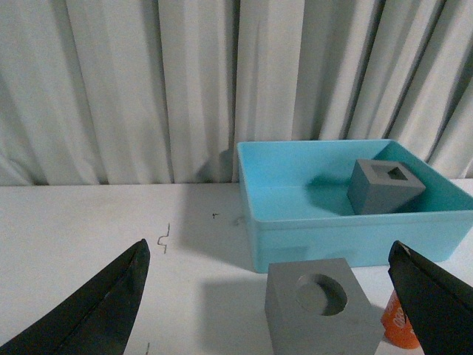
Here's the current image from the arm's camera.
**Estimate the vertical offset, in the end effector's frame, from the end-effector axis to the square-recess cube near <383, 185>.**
Down 0.169 meters

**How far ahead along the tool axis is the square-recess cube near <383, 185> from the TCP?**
About 0.325 meters

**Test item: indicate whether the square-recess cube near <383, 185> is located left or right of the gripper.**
Right

